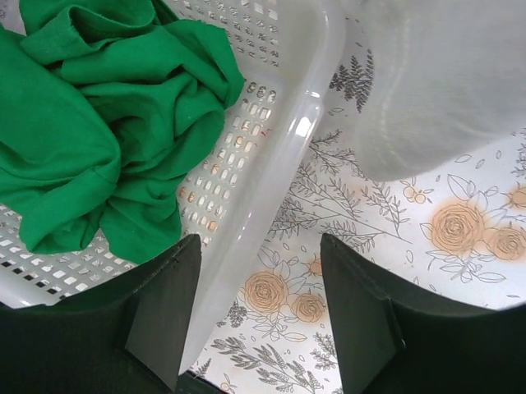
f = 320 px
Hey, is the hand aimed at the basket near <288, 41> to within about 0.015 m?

No.

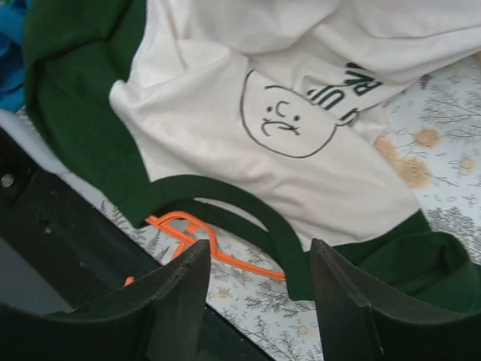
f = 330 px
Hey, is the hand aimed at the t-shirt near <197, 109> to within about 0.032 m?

No.

